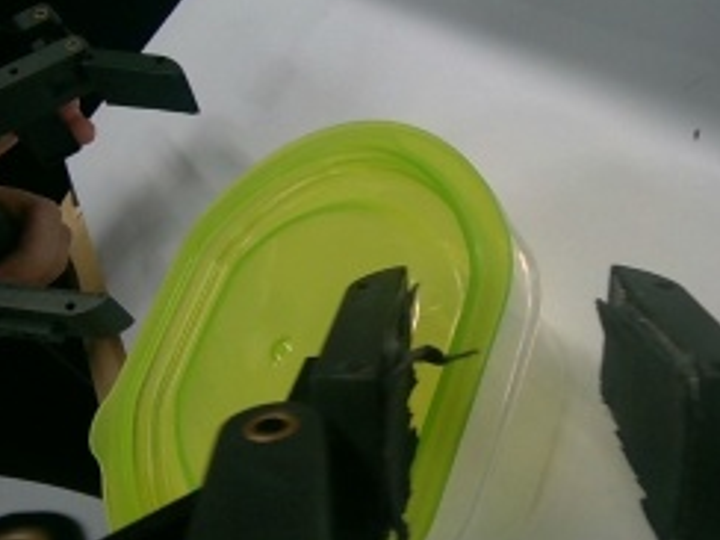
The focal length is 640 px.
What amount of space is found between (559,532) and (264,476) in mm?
101

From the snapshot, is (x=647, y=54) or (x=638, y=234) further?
(x=647, y=54)

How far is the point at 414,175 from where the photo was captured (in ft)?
0.406

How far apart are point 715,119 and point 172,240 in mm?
240

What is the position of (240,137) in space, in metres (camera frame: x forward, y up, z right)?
(0.314, 0.062, -0.055)

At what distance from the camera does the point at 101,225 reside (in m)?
0.372

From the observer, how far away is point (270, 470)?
0.212 feet

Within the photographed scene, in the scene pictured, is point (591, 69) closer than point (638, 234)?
No

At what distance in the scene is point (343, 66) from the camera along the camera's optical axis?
0.282 m

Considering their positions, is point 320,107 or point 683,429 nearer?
point 683,429

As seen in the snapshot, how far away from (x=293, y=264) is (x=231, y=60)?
9.50 inches

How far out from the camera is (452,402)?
82mm

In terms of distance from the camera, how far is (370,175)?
0.141m

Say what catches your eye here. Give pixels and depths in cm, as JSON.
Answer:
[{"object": "green-lidded container", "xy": [249, 302], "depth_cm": 15.5}]

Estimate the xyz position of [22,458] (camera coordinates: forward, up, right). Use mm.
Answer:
(463, -127, -224)

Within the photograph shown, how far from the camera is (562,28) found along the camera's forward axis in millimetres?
205

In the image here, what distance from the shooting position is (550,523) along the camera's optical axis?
14.2cm
